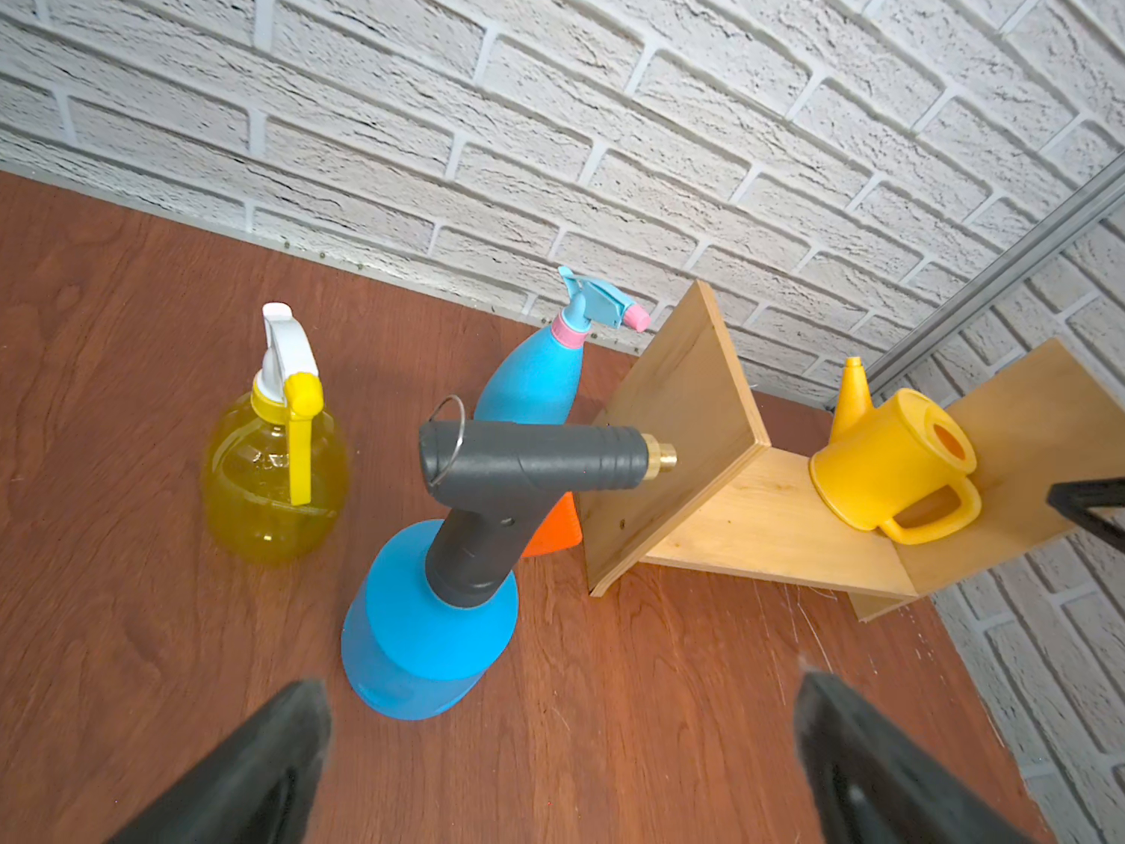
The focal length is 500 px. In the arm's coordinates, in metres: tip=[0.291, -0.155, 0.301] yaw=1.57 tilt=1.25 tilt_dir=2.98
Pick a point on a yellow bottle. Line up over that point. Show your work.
Yellow bottle: at (261, 472)
Spot straight below the gripper: (347, 838)
Offset right in the image: about -0.103 m
Offset up in the image: about 0.148 m
Image right, in the arm's axes = (cos(yaw), sin(yaw)) = (cos(1.57), sin(1.57)) = (0.001, 1.000)
Image up, in the arm's axes = (-sin(yaw), cos(yaw)) = (-1.000, 0.001)
Move = offset right * image right + offset up * image up = -0.103 * (0.001, 1.000) + 0.148 * (-1.000, 0.001) = (-0.148, -0.103) m
Goal = tip + move = (0.291, -0.155) + (-0.148, -0.103) = (0.143, -0.258) m
Length of the move = sqrt((-0.148)^2 + (-0.103)^2) = 0.180 m
Lined up to begin with (within 0.02 m)? 0.180 >= 0.02, so no
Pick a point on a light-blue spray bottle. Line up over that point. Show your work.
Light-blue spray bottle: at (530, 393)
Spot straight below the gripper: (347, 838)
Offset right in the image: about 0.062 m
Offset up in the image: about 0.279 m
Image right, in the arm's axes = (cos(yaw), sin(yaw)) = (cos(1.57), sin(1.57)) = (0.001, 1.000)
Image up, in the arm's axes = (-sin(yaw), cos(yaw)) = (-1.000, 0.001)
Move = offset right * image right + offset up * image up = 0.062 * (0.001, 1.000) + 0.279 * (-1.000, 0.001) = (-0.279, 0.062) m
Goal = tip + move = (0.291, -0.155) + (-0.279, 0.062) = (0.012, -0.093) m
Length of the move = sqrt((-0.279)^2 + 0.062^2) = 0.286 m
Lined up to begin with (within 0.02 m)? 0.286 >= 0.02, so no
